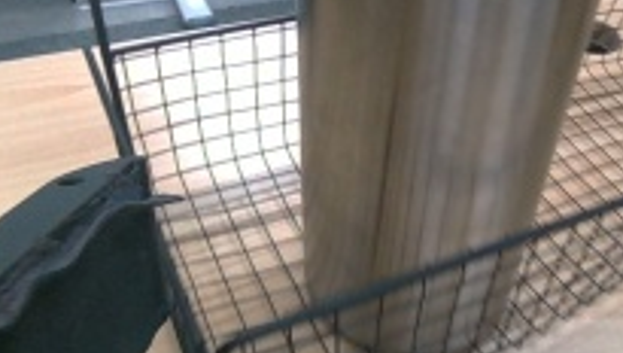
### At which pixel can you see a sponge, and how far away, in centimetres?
I don't see a sponge.

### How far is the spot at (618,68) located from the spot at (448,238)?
The spot at (618,68) and the spot at (448,238) are 26.6cm apart.

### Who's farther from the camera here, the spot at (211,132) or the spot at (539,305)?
Out of the spot at (211,132) and the spot at (539,305), the one further from the camera is the spot at (211,132).

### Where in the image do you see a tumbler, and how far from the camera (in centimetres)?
(451,80), 16.3cm

